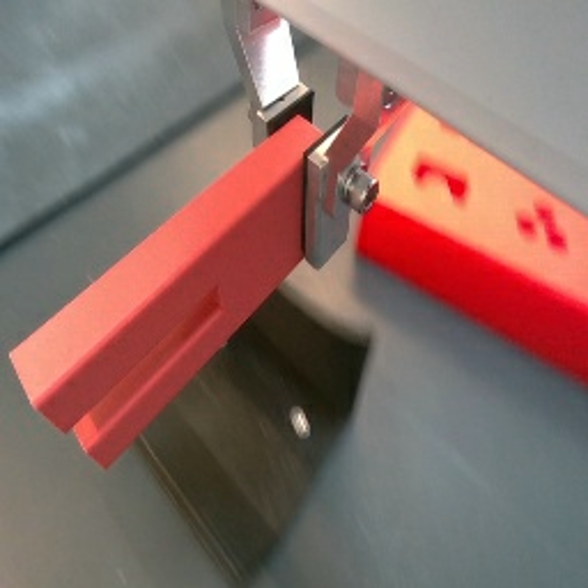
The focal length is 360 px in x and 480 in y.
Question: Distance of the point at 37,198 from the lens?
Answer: 31.3 cm.

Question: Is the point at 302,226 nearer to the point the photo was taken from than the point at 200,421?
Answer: Yes.

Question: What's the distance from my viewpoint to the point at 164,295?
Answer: 10.8 cm.

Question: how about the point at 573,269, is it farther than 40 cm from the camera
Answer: No.

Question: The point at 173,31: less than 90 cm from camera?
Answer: Yes.

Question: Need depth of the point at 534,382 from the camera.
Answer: 25.2 cm.

